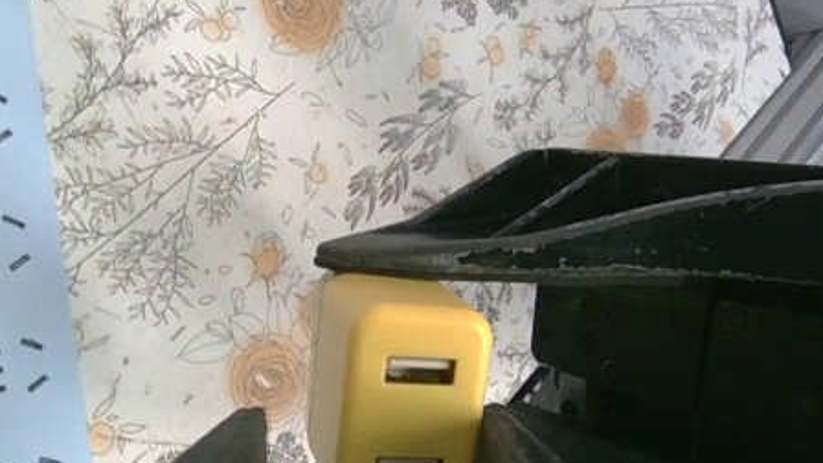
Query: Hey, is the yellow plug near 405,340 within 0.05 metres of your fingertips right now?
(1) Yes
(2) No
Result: 1
